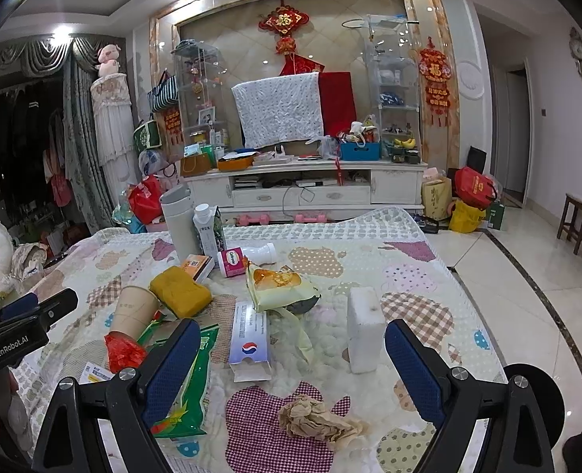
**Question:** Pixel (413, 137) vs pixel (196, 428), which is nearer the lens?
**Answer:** Pixel (196, 428).

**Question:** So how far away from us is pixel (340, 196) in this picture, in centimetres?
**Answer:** 181 cm.

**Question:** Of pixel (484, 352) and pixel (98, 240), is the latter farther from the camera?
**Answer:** Yes.

